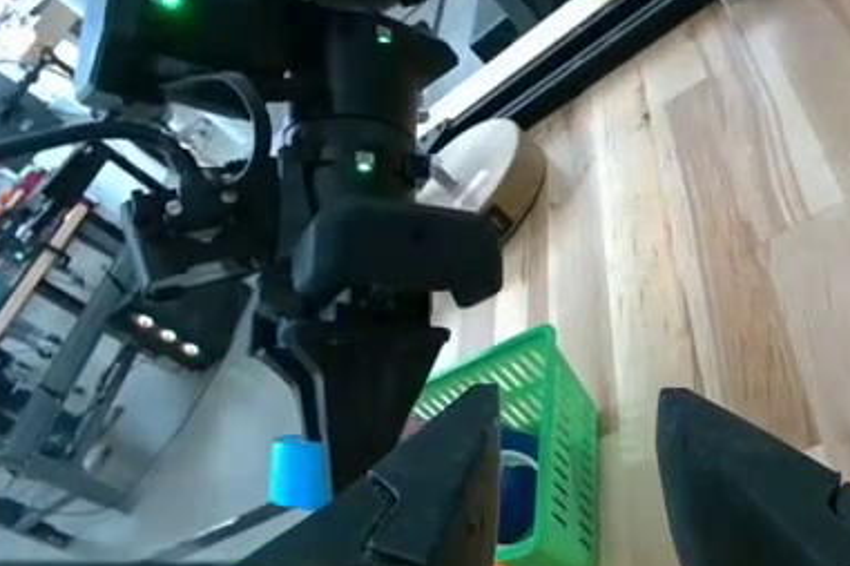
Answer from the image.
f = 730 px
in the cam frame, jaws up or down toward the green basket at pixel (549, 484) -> down
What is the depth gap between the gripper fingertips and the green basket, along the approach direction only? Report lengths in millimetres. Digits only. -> 157
